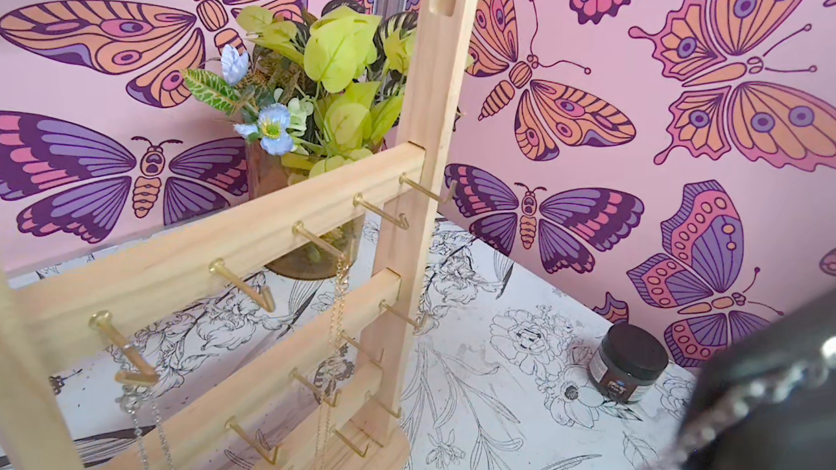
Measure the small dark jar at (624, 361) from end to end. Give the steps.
True size: about 9.1 cm
Edge pixels: (598, 391), (651, 333)
Apparent size = sqrt((651 - 598)^2 + (391 - 333)^2) = 79 px
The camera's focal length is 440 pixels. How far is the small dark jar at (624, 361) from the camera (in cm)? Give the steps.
Depth = focal length * true size / apparent size = 440 * 9.1 / 79 = 50.7 cm
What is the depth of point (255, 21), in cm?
46.3
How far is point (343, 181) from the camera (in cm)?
21.1
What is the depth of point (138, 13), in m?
0.478
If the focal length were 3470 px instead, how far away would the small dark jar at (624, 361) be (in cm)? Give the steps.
Depth = focal length * true size / apparent size = 3470 * 9.1 / 79 = 399.7 cm
